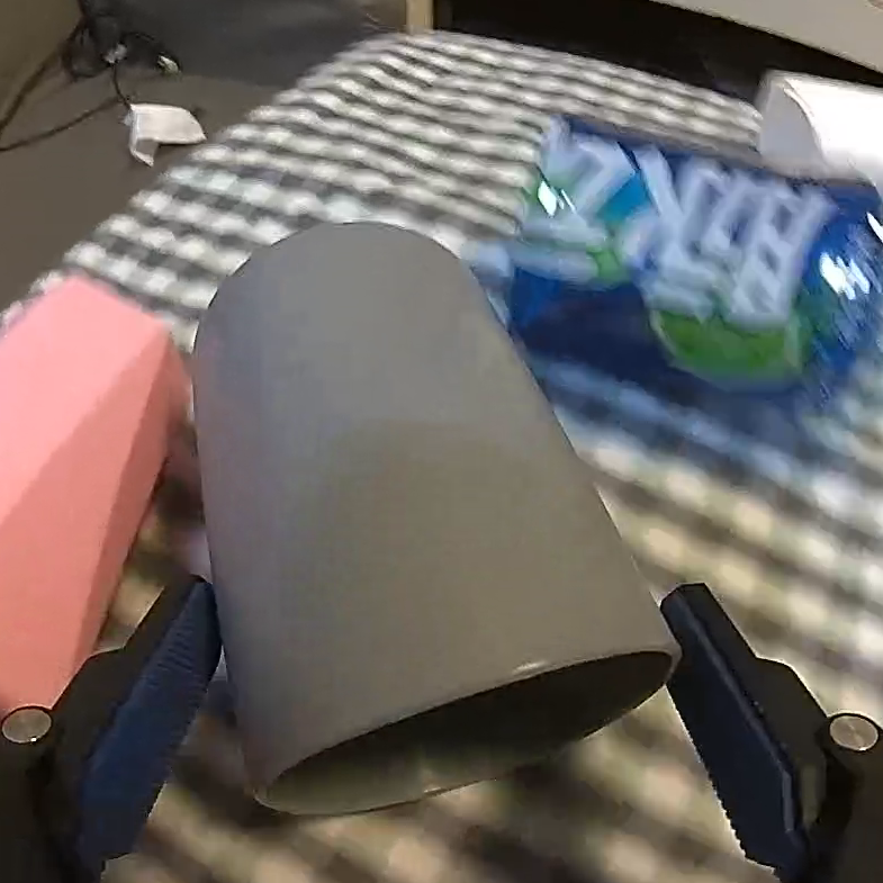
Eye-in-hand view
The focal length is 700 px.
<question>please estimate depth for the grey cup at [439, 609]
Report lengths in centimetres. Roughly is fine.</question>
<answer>8</answer>
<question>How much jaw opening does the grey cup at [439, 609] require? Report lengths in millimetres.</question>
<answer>60</answer>
